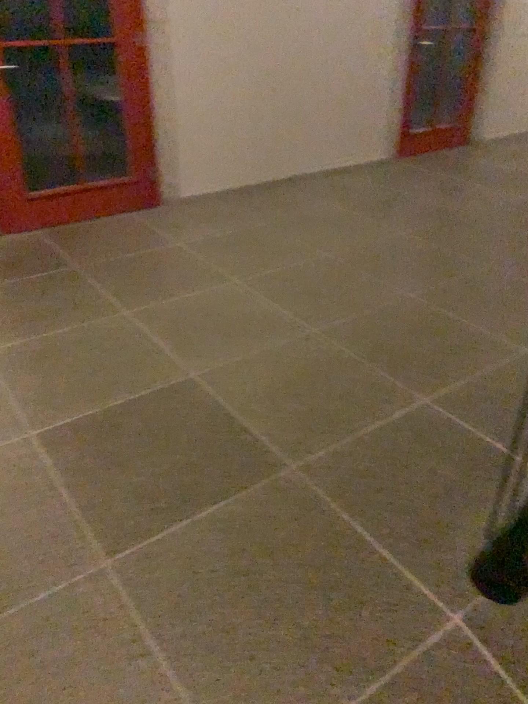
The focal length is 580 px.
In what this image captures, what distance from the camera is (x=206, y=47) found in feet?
13.3

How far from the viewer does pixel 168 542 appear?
1.72 m

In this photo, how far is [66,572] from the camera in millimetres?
1619

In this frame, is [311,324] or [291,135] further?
[291,135]

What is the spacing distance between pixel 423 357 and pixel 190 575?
1.46 meters

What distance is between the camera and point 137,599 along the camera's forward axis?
155 centimetres

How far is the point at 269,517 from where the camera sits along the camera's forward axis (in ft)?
5.93

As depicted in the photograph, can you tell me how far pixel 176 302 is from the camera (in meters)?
3.05

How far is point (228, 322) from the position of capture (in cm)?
288

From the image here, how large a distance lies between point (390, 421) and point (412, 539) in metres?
0.57

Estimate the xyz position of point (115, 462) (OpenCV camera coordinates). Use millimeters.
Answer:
(-507, 405, 2010)

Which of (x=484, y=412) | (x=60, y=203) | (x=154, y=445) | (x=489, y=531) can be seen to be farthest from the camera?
(x=60, y=203)

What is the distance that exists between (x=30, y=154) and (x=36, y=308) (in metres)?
1.35

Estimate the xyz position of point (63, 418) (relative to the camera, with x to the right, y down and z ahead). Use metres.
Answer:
(-0.75, 0.28, 2.21)

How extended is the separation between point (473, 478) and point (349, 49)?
4097mm

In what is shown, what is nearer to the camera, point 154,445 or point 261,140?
point 154,445

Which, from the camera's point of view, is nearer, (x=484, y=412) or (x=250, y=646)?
(x=250, y=646)

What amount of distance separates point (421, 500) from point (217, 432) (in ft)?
2.48

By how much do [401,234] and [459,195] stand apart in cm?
111

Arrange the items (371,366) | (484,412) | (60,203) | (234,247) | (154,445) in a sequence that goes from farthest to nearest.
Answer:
(60,203)
(234,247)
(371,366)
(484,412)
(154,445)

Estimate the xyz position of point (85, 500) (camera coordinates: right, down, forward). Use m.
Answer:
(-0.56, 0.49, 1.85)

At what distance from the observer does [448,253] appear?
3674mm

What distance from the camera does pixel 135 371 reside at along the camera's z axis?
8.18 ft
